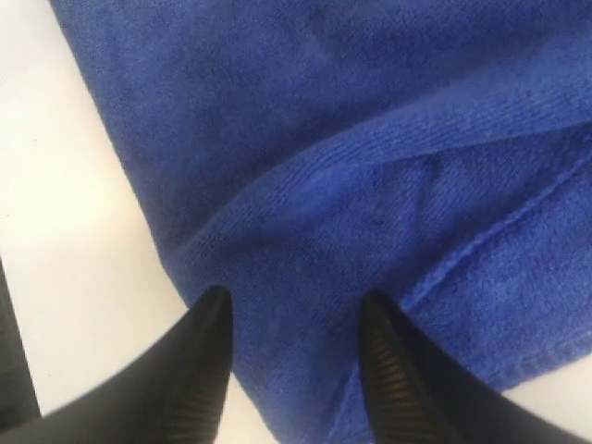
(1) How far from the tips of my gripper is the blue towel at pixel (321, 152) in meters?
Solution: 0.046
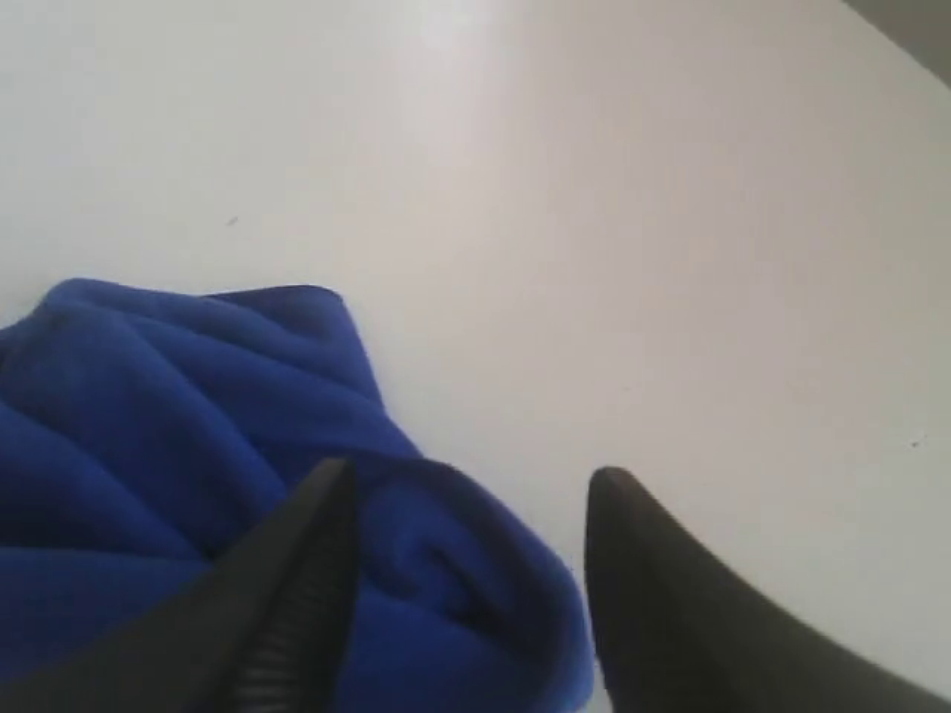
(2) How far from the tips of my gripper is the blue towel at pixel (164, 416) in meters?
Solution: 0.148
